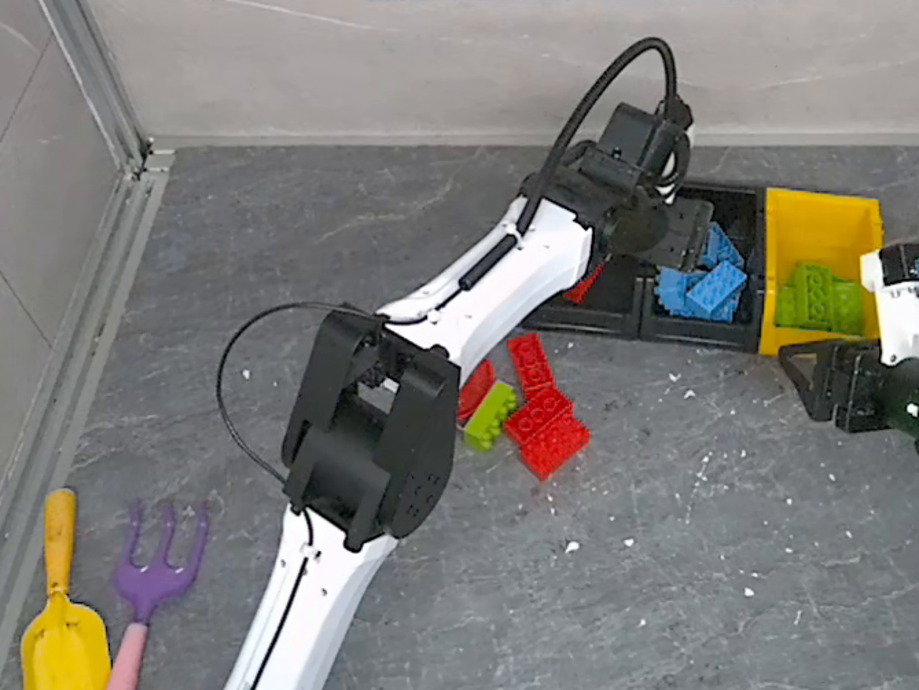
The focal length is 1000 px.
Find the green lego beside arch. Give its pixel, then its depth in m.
(496, 407), 0.971 m
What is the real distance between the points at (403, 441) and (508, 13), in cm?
63.5
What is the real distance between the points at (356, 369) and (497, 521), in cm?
34.6
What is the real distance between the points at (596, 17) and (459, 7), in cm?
15.5
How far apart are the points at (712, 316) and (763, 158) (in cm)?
27.5
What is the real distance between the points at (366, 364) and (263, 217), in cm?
57.2
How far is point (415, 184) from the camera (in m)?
1.20
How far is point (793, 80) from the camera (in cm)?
119.8
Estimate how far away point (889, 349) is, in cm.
76.9
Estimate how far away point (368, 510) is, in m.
0.61
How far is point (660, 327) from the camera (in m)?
1.01
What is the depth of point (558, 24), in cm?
112.9
